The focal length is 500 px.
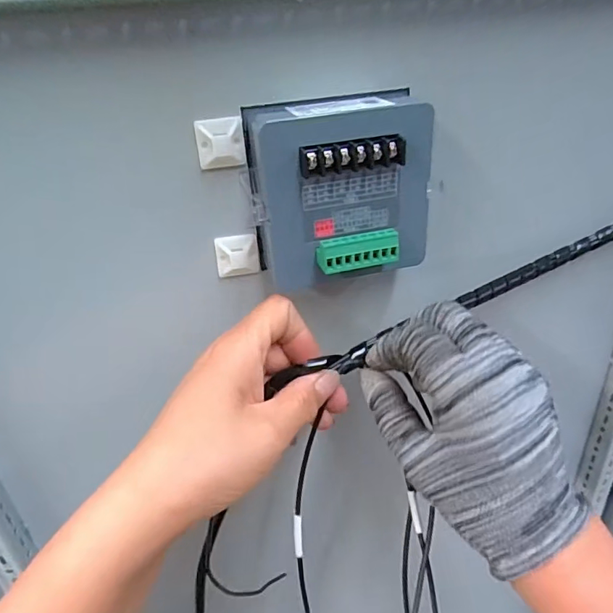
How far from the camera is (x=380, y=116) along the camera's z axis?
9.74 inches

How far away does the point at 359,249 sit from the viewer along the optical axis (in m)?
0.262

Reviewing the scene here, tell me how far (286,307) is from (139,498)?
0.117 metres

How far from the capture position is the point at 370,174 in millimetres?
259

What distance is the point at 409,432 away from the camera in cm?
26.0

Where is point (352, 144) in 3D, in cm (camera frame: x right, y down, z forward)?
(2.3, -7.9, 24.4)

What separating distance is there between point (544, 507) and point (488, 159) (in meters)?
0.242

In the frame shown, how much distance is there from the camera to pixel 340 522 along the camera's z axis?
17.31 inches

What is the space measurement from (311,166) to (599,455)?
408mm

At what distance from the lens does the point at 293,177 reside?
0.248 meters

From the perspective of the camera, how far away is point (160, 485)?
217 mm

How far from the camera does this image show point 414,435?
257 mm

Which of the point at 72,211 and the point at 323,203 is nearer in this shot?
the point at 323,203

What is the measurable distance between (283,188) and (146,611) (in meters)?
0.462

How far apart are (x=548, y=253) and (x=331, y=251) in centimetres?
17.5

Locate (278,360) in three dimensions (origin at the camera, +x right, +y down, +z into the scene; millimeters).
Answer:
(-16, 31, 286)

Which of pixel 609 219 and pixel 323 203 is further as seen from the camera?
pixel 609 219

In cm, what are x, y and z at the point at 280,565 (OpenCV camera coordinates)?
(-2.4, 23.4, 44.9)

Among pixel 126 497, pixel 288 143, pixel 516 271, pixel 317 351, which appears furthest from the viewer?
pixel 516 271

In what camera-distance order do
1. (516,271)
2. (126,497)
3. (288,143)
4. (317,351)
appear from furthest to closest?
(516,271)
(317,351)
(288,143)
(126,497)

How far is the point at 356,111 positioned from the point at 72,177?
0.163 meters

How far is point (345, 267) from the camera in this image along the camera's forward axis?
26.3 centimetres
